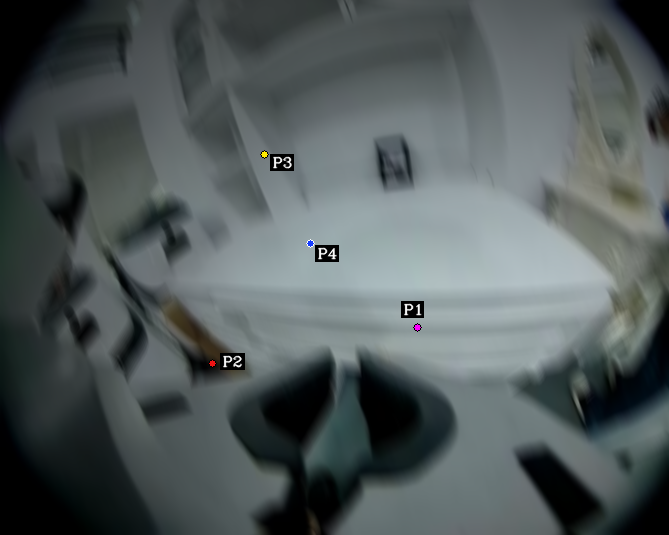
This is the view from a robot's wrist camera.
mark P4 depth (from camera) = 32.3cm.
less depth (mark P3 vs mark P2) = Mark P3.
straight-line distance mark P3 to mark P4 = 46.2cm.
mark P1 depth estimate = 15.7cm.
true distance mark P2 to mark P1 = 131.4cm.
